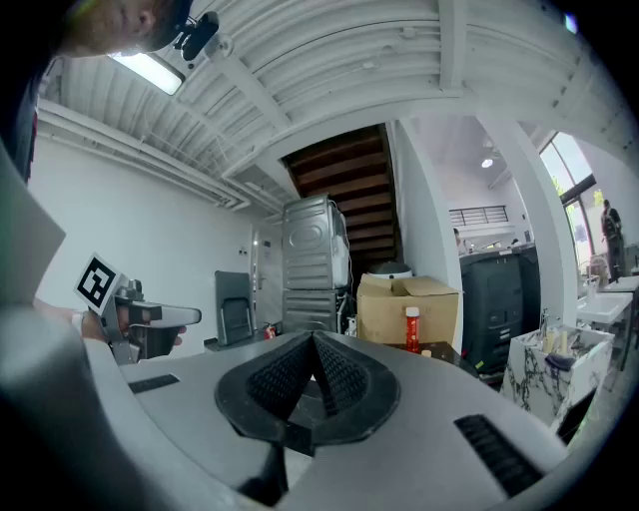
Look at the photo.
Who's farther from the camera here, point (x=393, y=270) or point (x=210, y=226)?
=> Point (x=210, y=226)
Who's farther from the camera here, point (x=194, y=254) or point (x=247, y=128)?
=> Point (x=194, y=254)
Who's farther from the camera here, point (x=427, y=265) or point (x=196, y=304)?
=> Point (x=196, y=304)
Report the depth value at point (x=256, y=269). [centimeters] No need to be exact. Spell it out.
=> Two hundred sixty centimetres
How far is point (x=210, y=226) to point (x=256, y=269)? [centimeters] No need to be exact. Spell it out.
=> One hundred seven centimetres
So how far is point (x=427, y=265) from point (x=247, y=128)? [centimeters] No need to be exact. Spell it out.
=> Two hundred thirty-three centimetres
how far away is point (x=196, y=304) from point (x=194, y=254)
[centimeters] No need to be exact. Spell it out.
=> Sixty-nine centimetres
